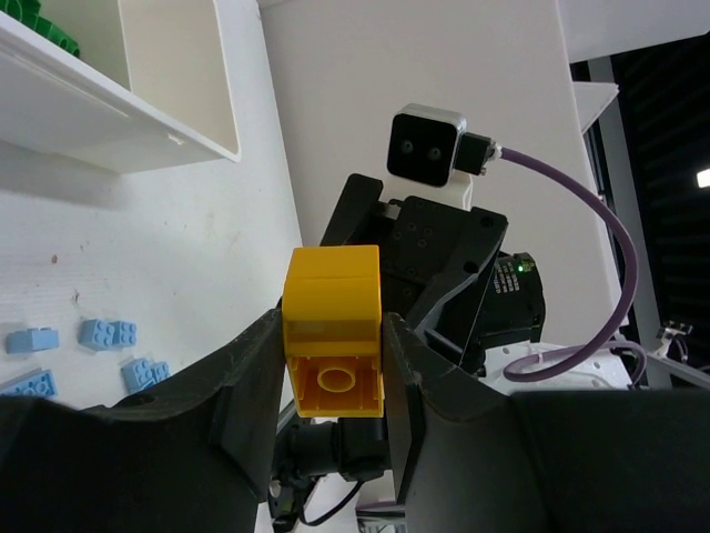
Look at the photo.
| direct distance point x=656, y=282–point x=294, y=57 (meters) | 3.44 |
| farther of point x=281, y=516 and point x=656, y=282 | point x=656, y=282 |
| estimated depth of point x=242, y=182 (meters) | 0.57 |
| depth to point x=651, y=198 (meters) | 3.24 |
